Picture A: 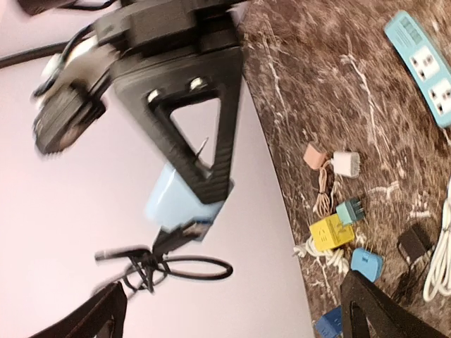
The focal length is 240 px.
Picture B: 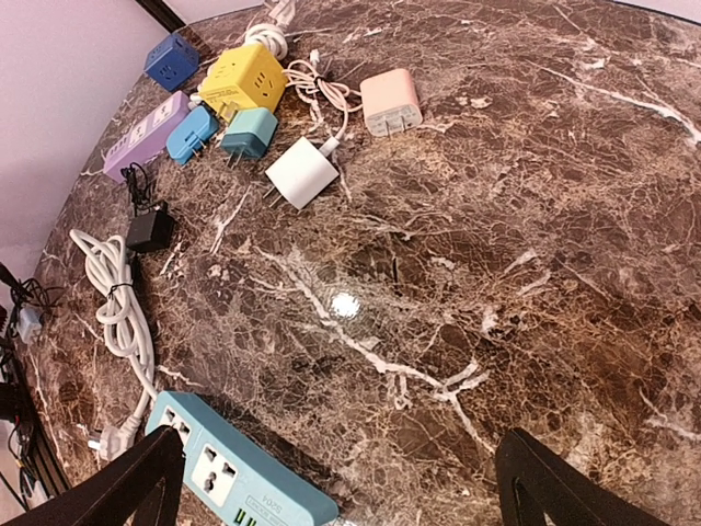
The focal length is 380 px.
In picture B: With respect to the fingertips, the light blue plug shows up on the left side of the frame.
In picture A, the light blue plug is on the right.
